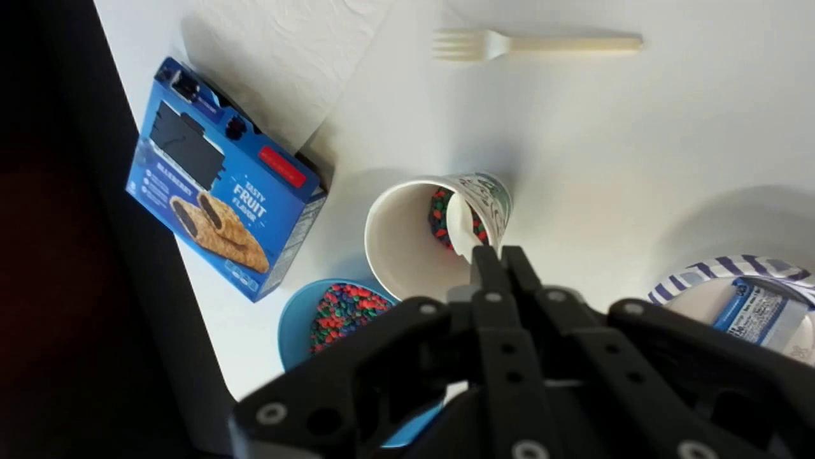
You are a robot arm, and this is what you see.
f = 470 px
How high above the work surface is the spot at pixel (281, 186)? 1.6 inches
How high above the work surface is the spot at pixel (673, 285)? 1.3 inches
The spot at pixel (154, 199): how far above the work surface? 1.6 inches
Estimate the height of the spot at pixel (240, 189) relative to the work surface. 1.7 inches
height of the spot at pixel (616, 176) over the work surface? 0.0 inches
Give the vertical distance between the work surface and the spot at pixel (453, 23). 0.0 inches
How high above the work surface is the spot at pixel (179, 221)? 1.7 inches
